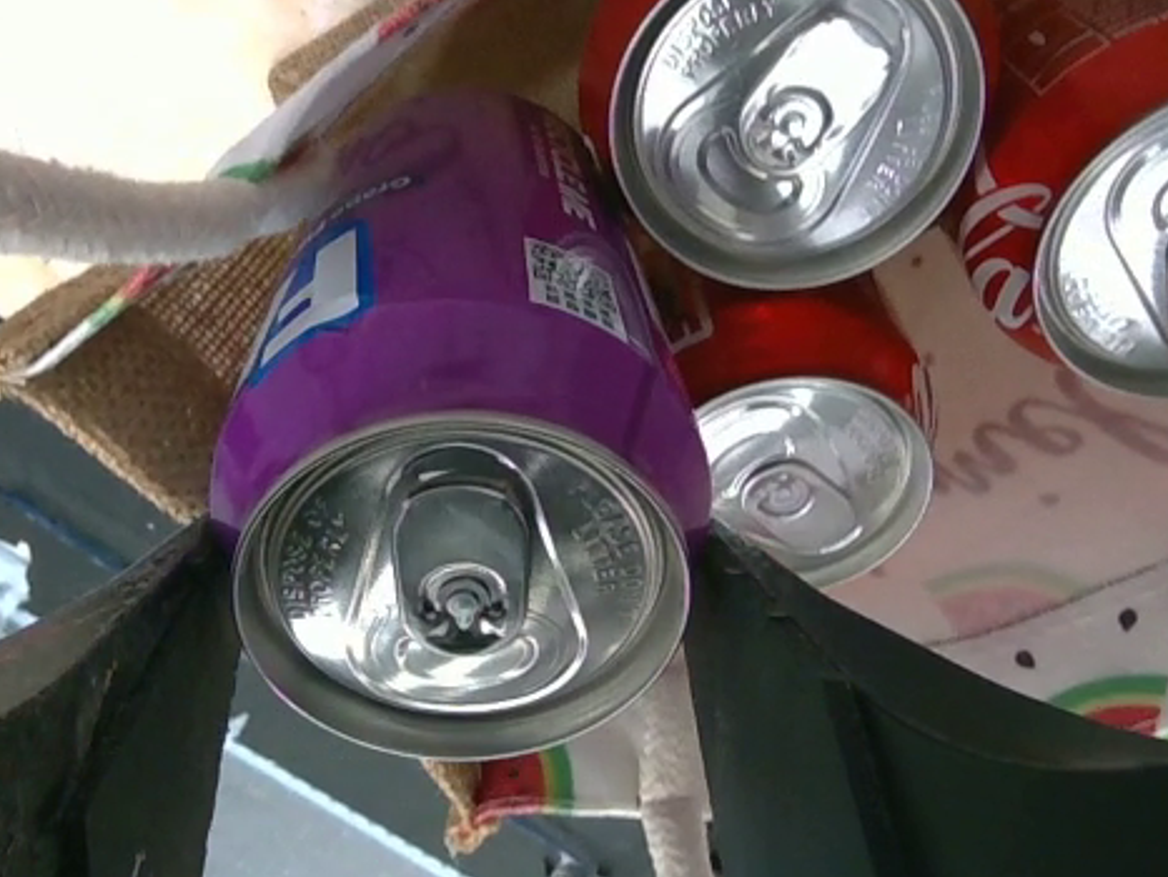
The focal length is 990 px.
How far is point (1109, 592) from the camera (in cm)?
17.7
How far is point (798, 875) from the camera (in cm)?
9.1
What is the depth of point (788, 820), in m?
0.10
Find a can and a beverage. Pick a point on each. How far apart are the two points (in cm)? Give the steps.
Can: pixel (462, 489), depth ≈ 10.9 cm
Beverage: pixel (1131, 209), depth ≈ 14.6 cm
Offset in the image plane ≈ 10.6 cm
Depth offset = 14.6 - 10.9 = 3.7 cm
Distance = √(offset in the image plane² + depth offset²) = √(10.6² + 3.7²) = 11.2 cm
